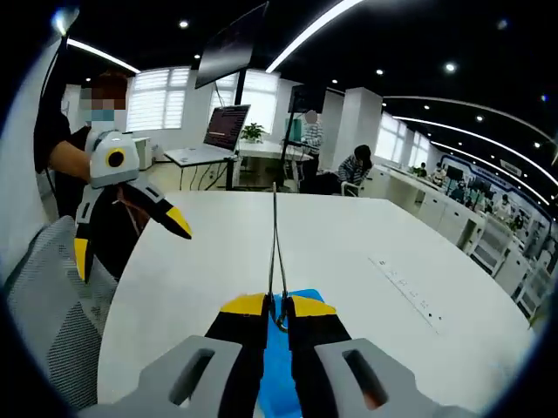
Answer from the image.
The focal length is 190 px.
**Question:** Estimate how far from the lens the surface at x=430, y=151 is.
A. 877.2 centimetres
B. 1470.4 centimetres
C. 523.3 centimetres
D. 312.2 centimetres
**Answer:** C

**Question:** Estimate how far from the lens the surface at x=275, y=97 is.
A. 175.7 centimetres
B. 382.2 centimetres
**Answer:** B

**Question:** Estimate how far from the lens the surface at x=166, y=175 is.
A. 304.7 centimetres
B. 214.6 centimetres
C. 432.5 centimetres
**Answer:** A

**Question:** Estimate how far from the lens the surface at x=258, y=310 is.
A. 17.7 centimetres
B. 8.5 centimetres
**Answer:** B

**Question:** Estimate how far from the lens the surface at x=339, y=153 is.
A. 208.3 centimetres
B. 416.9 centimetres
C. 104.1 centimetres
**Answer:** B

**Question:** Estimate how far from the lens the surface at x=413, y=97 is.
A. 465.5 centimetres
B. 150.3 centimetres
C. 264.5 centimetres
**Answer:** C

